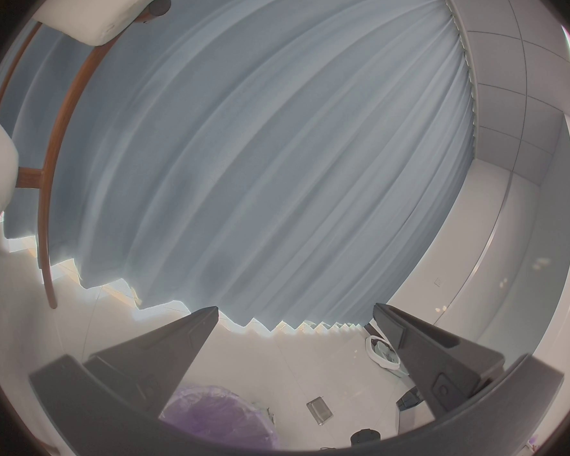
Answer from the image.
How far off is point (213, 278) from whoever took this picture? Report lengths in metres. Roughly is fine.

0.54 m

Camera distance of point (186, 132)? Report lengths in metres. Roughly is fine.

0.35 m

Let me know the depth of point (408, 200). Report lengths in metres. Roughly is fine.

0.82 m

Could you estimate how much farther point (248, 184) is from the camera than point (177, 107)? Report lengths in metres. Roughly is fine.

0.21 m

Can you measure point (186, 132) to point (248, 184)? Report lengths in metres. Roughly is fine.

0.23 m

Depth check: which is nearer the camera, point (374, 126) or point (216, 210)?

point (216, 210)

